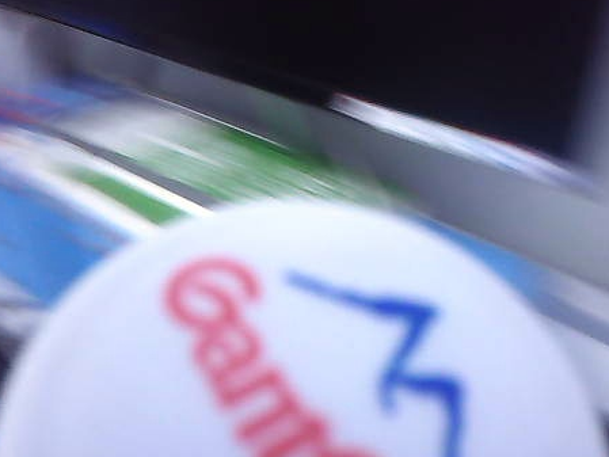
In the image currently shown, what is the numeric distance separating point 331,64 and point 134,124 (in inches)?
9.00

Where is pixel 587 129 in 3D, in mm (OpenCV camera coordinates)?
(147, -51, 315)

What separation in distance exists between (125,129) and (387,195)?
0.758ft

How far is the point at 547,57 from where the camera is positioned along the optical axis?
0.310 metres

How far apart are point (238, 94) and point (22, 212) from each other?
20.4 cm

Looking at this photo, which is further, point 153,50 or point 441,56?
point 153,50

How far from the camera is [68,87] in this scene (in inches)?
24.75

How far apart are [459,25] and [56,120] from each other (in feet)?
1.176

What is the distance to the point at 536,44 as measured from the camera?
310mm

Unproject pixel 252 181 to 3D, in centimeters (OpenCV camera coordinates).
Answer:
(-4.0, -3.7, 47.9)

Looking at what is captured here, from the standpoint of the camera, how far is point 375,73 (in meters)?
0.369

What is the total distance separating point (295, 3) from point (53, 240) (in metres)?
0.246

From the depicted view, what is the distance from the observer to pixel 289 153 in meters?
0.526

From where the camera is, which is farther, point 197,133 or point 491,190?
point 197,133

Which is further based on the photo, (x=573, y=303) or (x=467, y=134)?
(x=573, y=303)

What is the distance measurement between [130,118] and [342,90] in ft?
0.795

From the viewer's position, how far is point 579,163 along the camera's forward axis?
326 millimetres

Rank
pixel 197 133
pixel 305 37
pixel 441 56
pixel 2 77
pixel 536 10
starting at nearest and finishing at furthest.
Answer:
pixel 536 10, pixel 441 56, pixel 305 37, pixel 197 133, pixel 2 77

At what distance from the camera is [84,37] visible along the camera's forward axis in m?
0.644

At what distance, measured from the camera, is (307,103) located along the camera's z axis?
0.410m

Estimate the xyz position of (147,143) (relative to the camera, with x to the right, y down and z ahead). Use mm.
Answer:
(-130, -71, 513)

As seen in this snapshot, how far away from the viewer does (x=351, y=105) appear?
15.28 inches

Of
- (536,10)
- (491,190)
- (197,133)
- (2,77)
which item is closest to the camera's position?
(536,10)
